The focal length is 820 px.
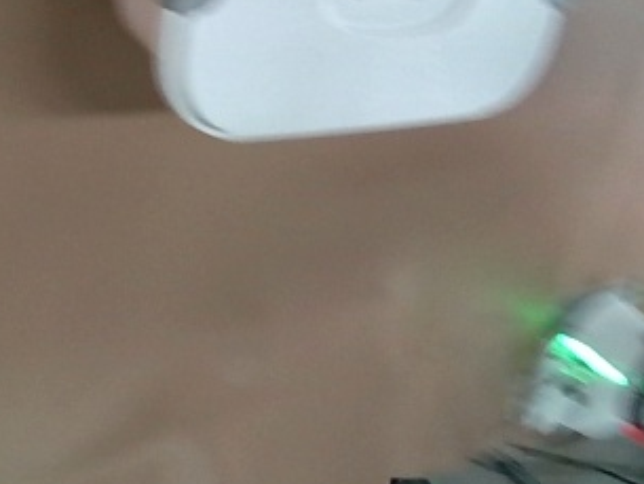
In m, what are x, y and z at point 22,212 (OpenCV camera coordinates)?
(-0.237, -0.023, 0.622)

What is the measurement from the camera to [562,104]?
963 millimetres

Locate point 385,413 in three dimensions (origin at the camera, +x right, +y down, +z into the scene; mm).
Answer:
(75, 212, 1058)

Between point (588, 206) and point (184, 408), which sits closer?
point (184, 408)

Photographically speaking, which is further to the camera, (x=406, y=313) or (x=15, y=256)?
(x=406, y=313)

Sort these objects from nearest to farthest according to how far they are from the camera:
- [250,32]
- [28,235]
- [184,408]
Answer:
1. [250,32]
2. [28,235]
3. [184,408]

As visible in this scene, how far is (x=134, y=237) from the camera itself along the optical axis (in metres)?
0.697

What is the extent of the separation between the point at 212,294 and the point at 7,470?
25.1cm

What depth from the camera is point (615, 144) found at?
3.484ft

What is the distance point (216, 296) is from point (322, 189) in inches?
5.76

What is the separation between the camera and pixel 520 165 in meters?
0.971

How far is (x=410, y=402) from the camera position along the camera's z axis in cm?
107.9

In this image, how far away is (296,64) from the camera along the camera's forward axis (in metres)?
0.518

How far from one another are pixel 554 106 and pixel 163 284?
0.494 m

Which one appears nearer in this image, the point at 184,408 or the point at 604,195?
the point at 184,408

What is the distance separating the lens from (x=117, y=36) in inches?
23.58

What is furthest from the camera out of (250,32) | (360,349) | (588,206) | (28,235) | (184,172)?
(588,206)

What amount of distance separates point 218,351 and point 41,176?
29.0 centimetres

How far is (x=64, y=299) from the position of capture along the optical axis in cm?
68.6

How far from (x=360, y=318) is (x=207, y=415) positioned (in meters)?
0.200

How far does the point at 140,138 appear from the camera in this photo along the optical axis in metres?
0.654

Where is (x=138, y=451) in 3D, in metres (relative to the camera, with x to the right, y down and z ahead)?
(-0.188, 0.213, 0.830)

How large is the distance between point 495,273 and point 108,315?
51.6cm
